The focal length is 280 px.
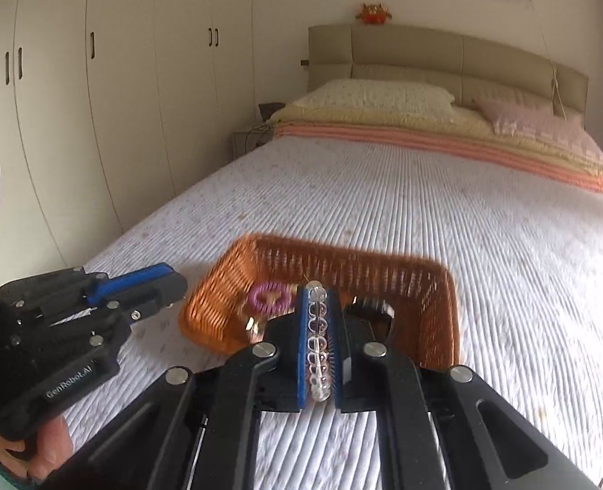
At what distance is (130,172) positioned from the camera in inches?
44.80

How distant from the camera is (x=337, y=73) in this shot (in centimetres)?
144.6

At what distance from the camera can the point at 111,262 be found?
45.2cm

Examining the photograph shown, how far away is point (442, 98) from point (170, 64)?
1.369 metres

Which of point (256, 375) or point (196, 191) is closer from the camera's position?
point (256, 375)

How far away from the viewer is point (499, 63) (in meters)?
1.036

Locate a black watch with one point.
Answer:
[370,313]

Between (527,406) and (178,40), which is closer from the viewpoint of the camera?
(527,406)

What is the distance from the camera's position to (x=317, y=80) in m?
1.524

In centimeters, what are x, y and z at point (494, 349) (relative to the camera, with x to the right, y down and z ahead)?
(24.1, 13.7, 27.4)

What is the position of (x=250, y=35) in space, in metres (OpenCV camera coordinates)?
(-0.404, -1.526, 1.612)

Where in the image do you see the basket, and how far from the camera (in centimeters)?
(365,258), 35.1 centimeters

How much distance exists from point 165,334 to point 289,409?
319 mm

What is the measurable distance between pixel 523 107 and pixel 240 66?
5.858ft

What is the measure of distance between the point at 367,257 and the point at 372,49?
1529 millimetres

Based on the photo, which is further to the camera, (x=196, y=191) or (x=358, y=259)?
(x=196, y=191)

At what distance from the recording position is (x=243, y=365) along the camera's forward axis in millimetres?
75

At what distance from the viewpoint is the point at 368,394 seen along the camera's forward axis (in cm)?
7.1

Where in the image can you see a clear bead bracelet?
[318,356]

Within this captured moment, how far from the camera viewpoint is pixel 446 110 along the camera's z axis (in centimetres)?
95.0

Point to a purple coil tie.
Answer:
(269, 297)
